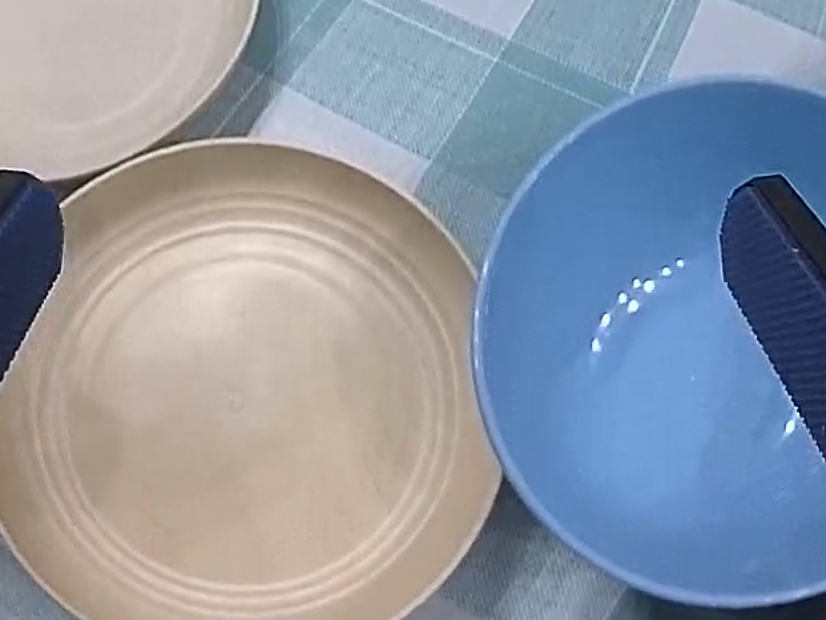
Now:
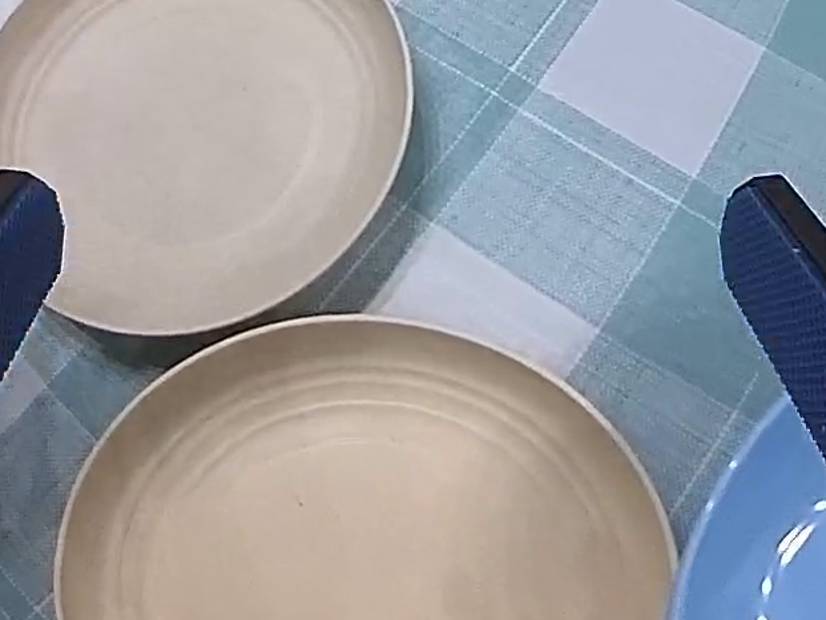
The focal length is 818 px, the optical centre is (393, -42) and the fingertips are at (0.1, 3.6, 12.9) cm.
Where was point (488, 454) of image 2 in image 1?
[335, 260]
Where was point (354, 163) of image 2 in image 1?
[215, 46]
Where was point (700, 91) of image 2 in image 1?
out of view
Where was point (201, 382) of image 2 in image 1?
[86, 219]
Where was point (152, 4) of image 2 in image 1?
out of view
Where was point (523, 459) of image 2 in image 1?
[365, 262]
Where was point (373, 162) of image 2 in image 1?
[229, 44]
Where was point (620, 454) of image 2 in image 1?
[450, 249]
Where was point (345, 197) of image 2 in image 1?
[207, 73]
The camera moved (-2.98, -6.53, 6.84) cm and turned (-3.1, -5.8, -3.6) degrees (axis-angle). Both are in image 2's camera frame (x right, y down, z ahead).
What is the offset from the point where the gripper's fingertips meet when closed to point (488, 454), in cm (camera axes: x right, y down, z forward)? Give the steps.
Match in image 1: (335, 260)
Lens distortion: too large to triangulate
Depth by eye ~ 23.4 cm
Right of the camera ~ 3.2 cm
Down from the camera ~ 16.5 cm
From the fingertips = (right, down, depth) - fingertips = (3.2, 16.5, 23.4) - (0.1, 3.6, 12.9) = (3.1, 12.9, 10.5) cm
Would the fingertips close on that exact spot? no
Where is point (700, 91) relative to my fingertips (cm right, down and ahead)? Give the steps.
Match in image 1: out of view, so can't triangulate
Depth by eye ~ 32.3 cm
Right of the camera ~ 12.9 cm
Down from the camera ~ 5.6 cm
From the fingertips = (right, down, depth) - fingertips = (12.9, 5.6, 32.3) - (0.1, 3.6, 12.9) = (12.8, 2.0, 19.4) cm
Would the fingertips close on that exact spot? no
